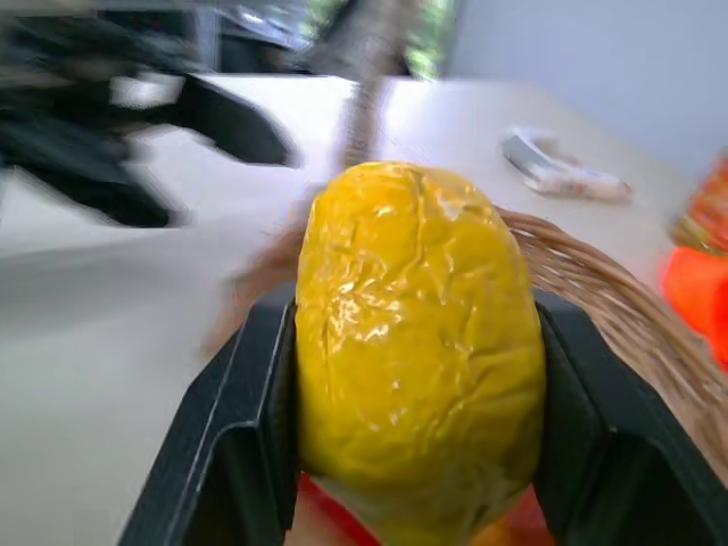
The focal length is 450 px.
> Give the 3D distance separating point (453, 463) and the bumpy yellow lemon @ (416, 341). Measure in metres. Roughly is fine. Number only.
0.02
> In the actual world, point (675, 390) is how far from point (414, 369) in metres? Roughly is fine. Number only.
0.16
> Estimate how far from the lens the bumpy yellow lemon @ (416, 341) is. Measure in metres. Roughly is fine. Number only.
0.06
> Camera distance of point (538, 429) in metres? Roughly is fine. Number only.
0.07
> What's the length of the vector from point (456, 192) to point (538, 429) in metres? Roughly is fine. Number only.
0.04
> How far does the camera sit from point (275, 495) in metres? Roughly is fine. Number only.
0.06
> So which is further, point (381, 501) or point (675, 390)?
point (675, 390)
